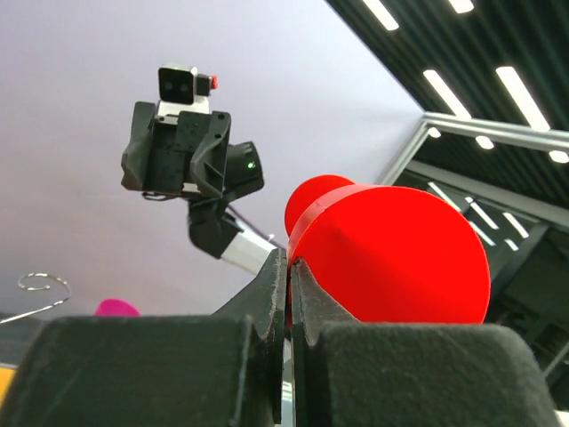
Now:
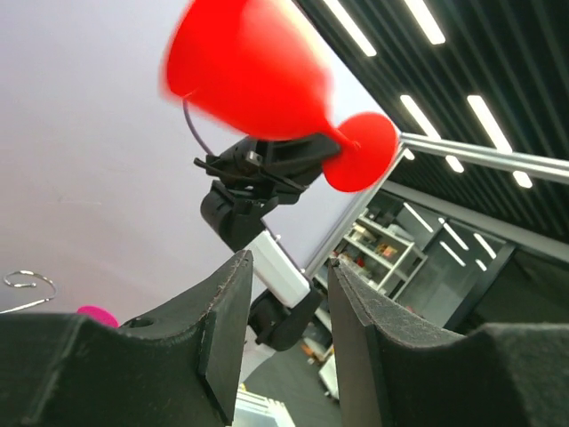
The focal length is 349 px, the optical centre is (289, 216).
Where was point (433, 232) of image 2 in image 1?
[460, 212]
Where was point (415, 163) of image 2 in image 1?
[441, 141]
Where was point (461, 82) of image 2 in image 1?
[490, 53]
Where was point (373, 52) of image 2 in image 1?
[395, 26]
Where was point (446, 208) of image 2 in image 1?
[474, 187]
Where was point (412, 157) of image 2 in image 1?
[438, 135]
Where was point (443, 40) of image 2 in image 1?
[469, 7]
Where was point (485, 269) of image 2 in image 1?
[516, 249]
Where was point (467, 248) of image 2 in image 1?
[496, 228]
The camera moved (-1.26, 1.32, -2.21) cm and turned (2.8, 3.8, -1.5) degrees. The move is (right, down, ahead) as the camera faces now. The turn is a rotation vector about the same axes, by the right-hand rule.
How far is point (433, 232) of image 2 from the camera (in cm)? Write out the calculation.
In image 1: (460, 212)
Lens distortion: small
With the camera's turn undone = (460, 212) rotated by (-2.8, -3.8, 1.5) degrees = (432, 233)
Shift in x = 432 − 433 = -1 px, too small to triangulate
Depth ≈ 466.9 cm
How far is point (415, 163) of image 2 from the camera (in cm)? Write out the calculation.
In image 1: (441, 141)
Lens distortion: small
With the camera's turn undone = (441, 141) rotated by (-2.8, -3.8, 1.5) degrees = (415, 164)
Shift in y = 164 − 163 = 1 px, too small to triangulate
Depth ≈ 442.3 cm
